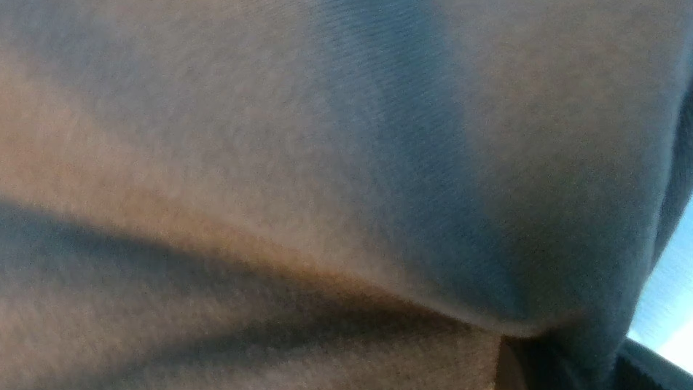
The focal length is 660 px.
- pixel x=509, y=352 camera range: 112 mm.
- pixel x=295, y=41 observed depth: 116 mm.
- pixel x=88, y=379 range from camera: 114 mm.
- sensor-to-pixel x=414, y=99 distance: 123 mm.
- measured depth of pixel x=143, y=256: 115 mm.
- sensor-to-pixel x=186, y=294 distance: 118 mm.
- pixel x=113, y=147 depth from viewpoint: 110 mm.
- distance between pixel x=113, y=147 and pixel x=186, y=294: 29 mm.
